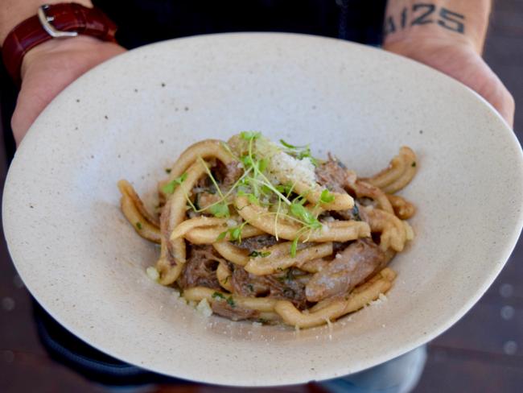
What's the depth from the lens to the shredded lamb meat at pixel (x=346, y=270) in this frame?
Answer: 46.8 cm
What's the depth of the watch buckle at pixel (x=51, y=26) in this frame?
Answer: 55.2 cm
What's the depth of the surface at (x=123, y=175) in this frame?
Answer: 51.9 cm
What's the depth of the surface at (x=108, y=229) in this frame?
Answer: 48.8 cm
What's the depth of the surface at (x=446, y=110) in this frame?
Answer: 51.6 cm
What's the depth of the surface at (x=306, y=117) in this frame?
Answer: 54.7 cm
